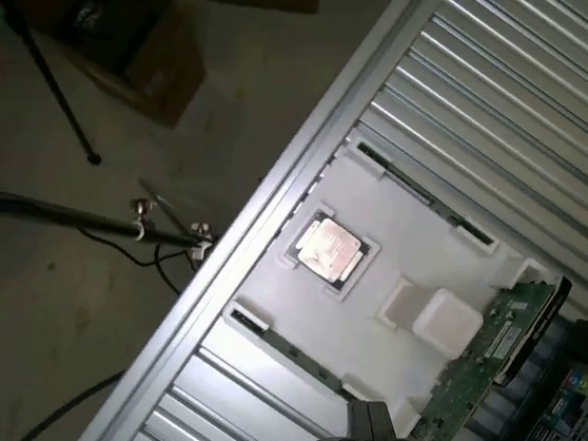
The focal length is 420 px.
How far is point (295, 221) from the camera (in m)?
0.352
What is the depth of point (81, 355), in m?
1.176
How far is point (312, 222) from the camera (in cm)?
34.3
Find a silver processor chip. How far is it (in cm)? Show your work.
Location: (329, 248)
Edges: (305, 232), (353, 268)
Size in pixels = sqrt((353 - 305)^2 + (268 - 232)^2) = 60 px
Physical size: about 4.9 cm
Depth = focal length * physical size / size in pixels = 420 * 4.9 / 60 = 34.3 cm
